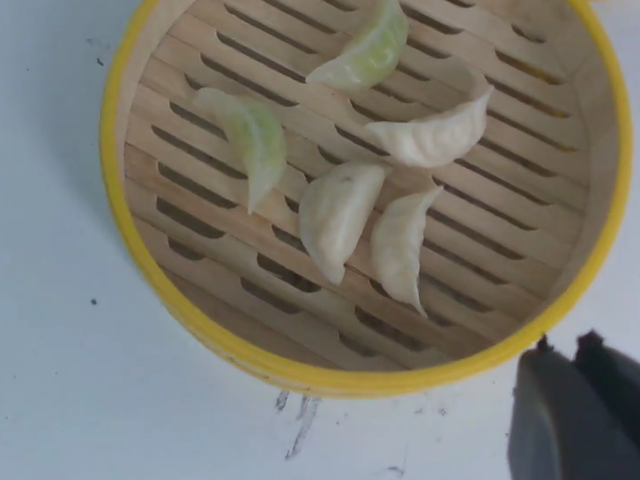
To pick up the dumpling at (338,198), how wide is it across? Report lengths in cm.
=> 3.0 cm
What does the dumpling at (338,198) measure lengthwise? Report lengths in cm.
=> 4.6 cm
